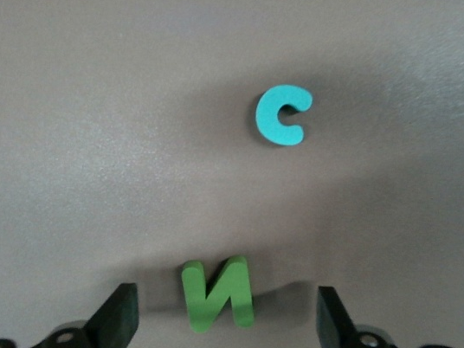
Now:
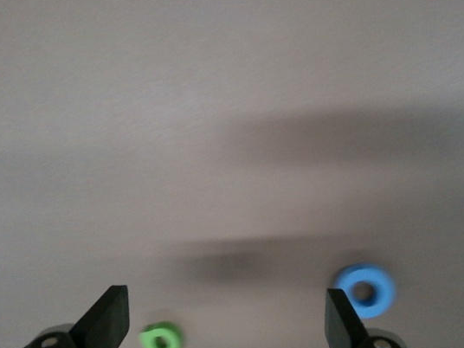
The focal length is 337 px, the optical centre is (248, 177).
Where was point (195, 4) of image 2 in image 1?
[50, 222]
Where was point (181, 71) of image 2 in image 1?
[53, 300]
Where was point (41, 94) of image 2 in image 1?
out of view
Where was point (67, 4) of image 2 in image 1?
out of view
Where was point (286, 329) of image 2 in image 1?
out of view
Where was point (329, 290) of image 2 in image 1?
on the gripper
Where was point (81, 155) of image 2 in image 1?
out of view
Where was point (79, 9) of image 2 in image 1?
out of view
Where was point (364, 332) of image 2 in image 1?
on the gripper
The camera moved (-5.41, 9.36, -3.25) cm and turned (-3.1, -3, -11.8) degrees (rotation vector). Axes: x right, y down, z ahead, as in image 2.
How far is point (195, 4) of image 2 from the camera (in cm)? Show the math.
Match in image 1: (50, 222)
Lens distortion: small
Without the rotation = (50, 222) rotated by (3.1, 3, 11.8) degrees = (70, 164)
Shift in y = 164 - 4 = 160 px
Pixels from centre = 164 - 177 = -13 px
Depth = (focal length * move down - pixels from centre * move ahead) / shift = (337 * 9.36 - (-13) * (-3.25)) / 160 = (3154.32 - 42.25) / 160 = 3112.07 / 160 = 19.5 cm
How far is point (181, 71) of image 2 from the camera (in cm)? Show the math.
Match in image 1: (53, 300)
Lens distortion: small
Without the rotation = (53, 300) rotated by (3.1, 3, 11.8) degrees = (60, 238)
Shift in y = 238 - 71 = 167 px
Pixels from centre = 238 - 177 = 61 px
Depth = (focal length * move down - pixels from centre * move ahead) / shift = (337 * 9.36 - 61 * (-3.25)) / 167 = (3154.32 - (-198.25)) / 167 = 3352.57 / 167 = 20.1 cm
